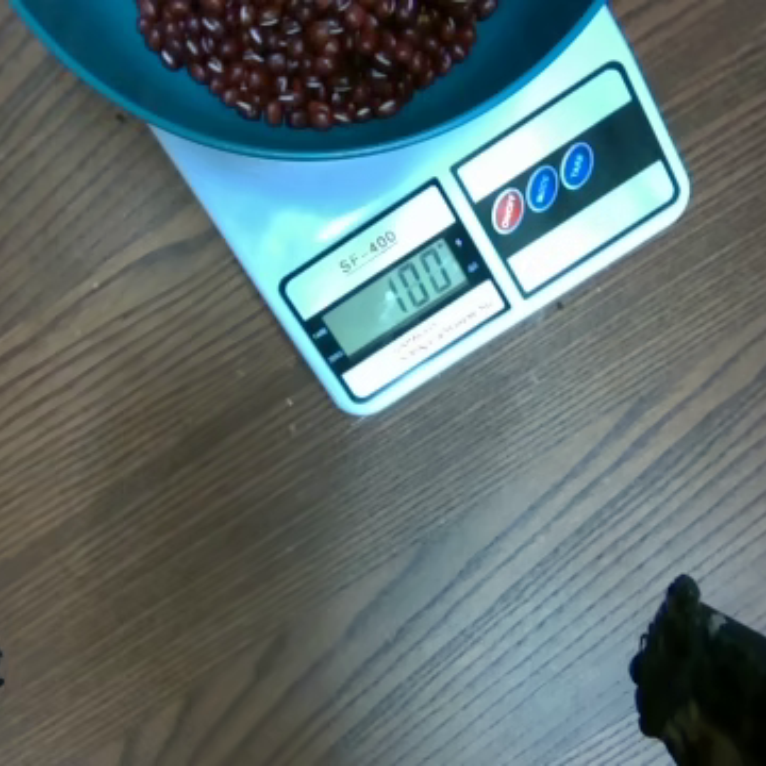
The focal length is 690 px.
Going 30 cm along the direction the fingers point: short of the scale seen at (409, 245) still?
no
Sideways adjustment for the scale (cm)?
2.9 cm right
